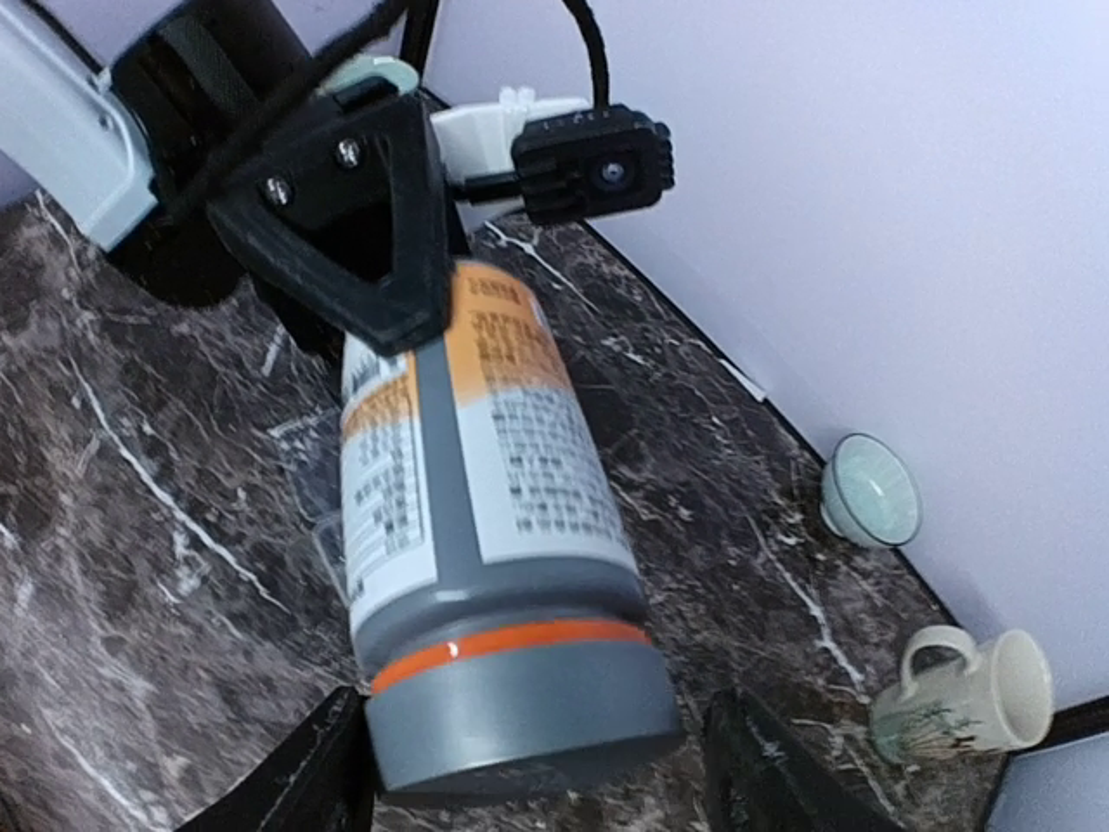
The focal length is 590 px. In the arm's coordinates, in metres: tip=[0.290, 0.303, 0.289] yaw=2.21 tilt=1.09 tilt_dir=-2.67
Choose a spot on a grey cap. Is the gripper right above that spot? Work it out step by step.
Grey cap: at (529, 695)
Going straight down, the gripper lands at: (540, 718)
Error right in the picture ≈ -0.009 m
Error up in the picture ≈ 0.001 m
Picture right, in the arm's axes = (cos(yaw), sin(yaw)) = (cos(2.21), sin(2.21)) = (-0.597, 0.803)
Picture up, in the arm's axes = (-sin(yaw), cos(yaw)) = (-0.803, -0.597)
Move = error right × picture right + error up × picture up = -0.009 × (-0.597, 0.803) + 0.001 × (-0.803, -0.597) = (0.005, -0.008) m
Target = tip + move = (0.290, 0.303) + (0.005, -0.008) = (0.295, 0.295) m
Distance to move = √(0.005² + (-0.008)²) = 0.009 m
Lined up (within 0.02 m)? 0.009 < 0.02, so yes
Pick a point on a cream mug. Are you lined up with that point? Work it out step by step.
Cream mug: at (962, 695)
Going straight down, the gripper lands at: (540, 718)
Error right in the picture ≈ 0.372 m
Error up in the picture ≈ 0.010 m
Picture right, in the arm's axes = (cos(yaw), sin(yaw)) = (cos(2.21), sin(2.21)) = (-0.597, 0.803)
Picture up, in the arm's axes = (-sin(yaw), cos(yaw)) = (-0.803, -0.597)
Move = error right × picture right + error up × picture up = 0.372 × (-0.597, 0.803) + 0.010 × (-0.803, -0.597) = (-0.230, 0.293) m
Target = tip + move = (0.290, 0.303) + (-0.230, 0.293) = (0.060, 0.596) m
Distance to move = √((-0.230)² + 0.293²) = 0.372 m
Lined up (within 0.02 m)? 0.372 ≥ 0.02, so no
